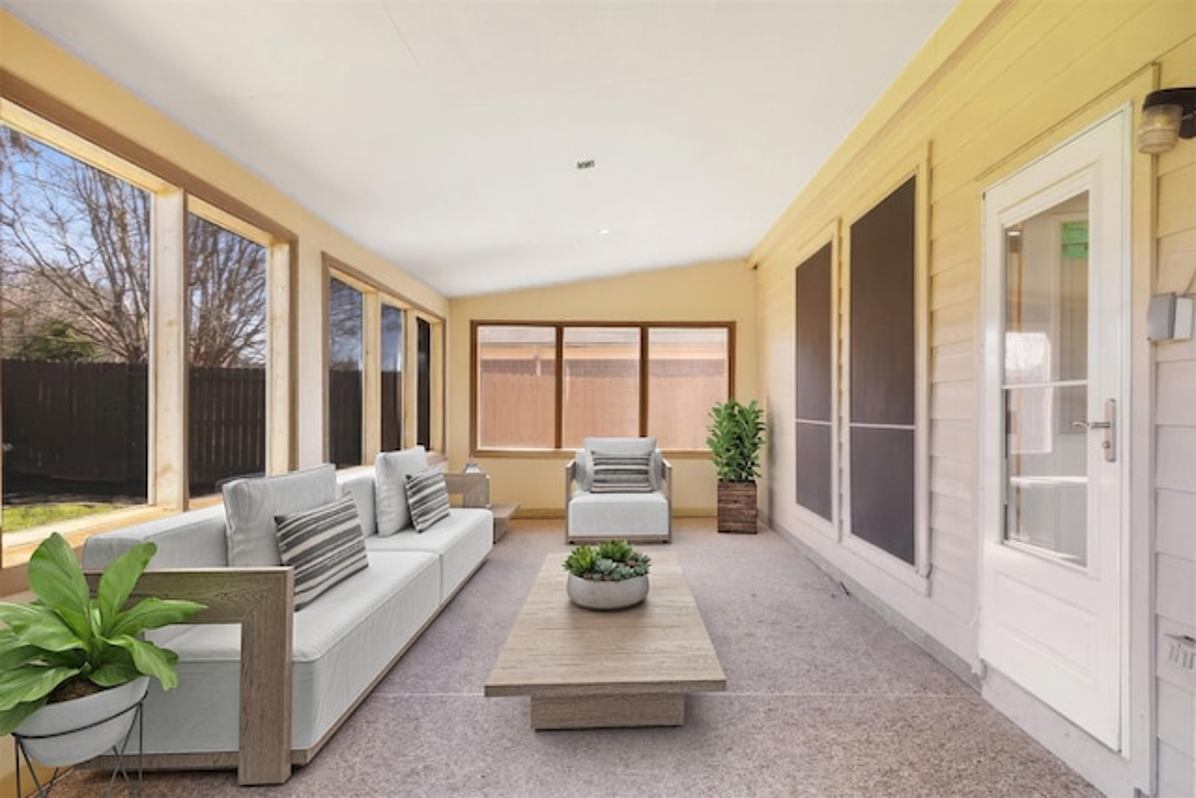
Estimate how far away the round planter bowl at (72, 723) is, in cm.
146.9
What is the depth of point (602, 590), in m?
2.594
